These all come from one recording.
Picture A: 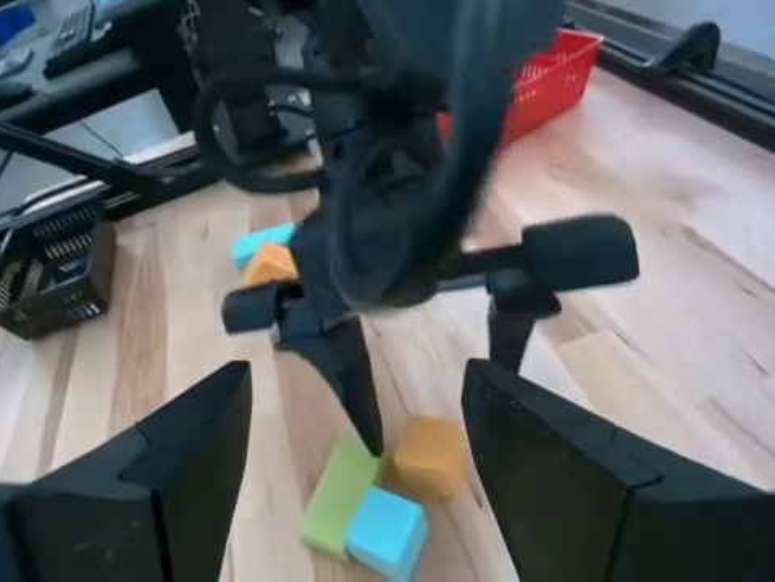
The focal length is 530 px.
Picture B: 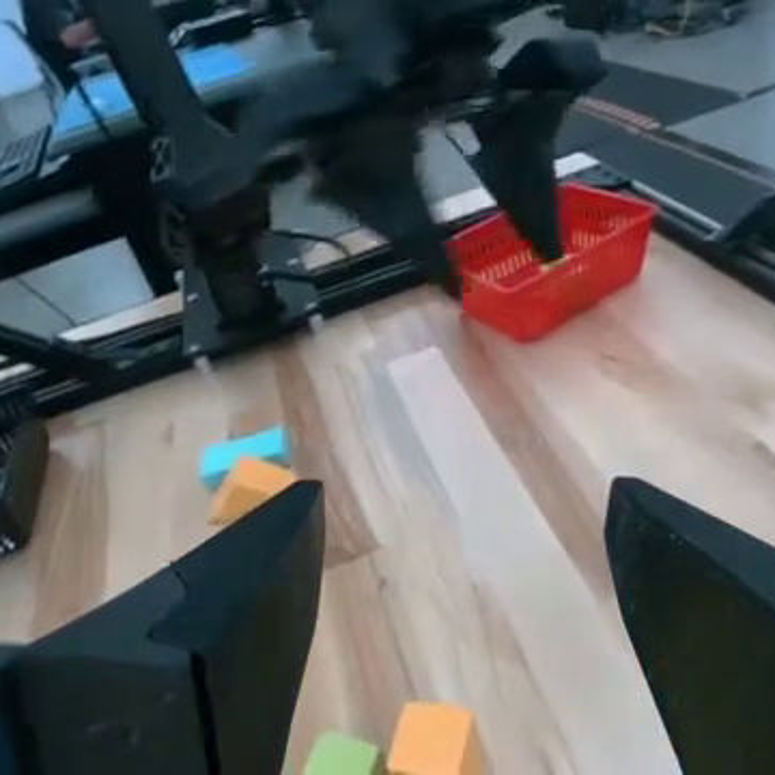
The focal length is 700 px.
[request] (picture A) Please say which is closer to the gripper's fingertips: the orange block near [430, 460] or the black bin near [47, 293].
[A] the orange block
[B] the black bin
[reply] [A]
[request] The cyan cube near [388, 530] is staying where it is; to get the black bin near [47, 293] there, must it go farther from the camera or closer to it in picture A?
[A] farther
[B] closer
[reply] [B]
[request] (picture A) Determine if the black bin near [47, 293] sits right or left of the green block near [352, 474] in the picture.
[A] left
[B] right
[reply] [A]
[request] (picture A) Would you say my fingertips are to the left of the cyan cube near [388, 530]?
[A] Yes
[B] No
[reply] [A]
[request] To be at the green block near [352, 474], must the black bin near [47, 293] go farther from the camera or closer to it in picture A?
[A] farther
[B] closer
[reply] [B]
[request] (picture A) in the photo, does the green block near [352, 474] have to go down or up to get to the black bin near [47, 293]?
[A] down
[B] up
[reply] [B]
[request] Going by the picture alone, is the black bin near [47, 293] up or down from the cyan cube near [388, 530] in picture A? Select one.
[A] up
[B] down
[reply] [A]
